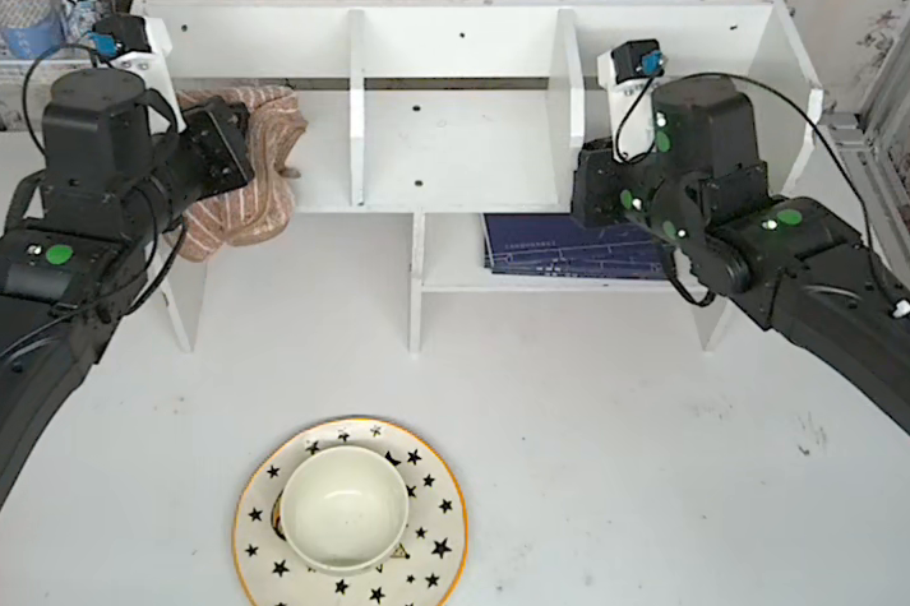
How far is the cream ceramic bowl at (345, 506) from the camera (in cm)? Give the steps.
Endpoints: (281, 506), (409, 506)
Real span ≈ 11.9 cm
Span in the image = 409 - 281 = 128 px
Focal length ≈ 930 px
Depth = focal length * real span / span in the image = 930 * 11.9 / 128 = 86.5 cm
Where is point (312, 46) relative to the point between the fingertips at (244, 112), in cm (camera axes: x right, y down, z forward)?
4.7, -7.2, 9.6
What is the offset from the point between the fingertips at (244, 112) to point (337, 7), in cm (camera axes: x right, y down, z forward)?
7.4, -9.9, 5.3
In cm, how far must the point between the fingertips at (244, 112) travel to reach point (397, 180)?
15.4
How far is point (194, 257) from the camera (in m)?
0.789
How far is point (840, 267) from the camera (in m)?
0.569
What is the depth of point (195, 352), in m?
1.010
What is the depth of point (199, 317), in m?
1.034
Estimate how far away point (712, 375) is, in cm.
100.8
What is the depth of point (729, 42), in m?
0.854
